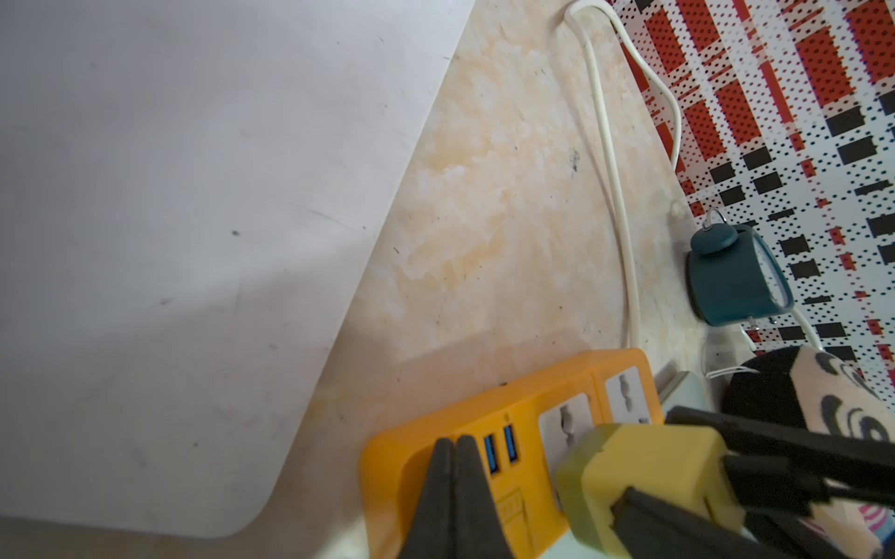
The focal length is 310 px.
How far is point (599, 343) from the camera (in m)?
0.209
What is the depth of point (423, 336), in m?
0.135
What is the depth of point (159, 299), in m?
0.080
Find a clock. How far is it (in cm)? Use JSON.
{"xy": [727, 276], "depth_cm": 28.6}
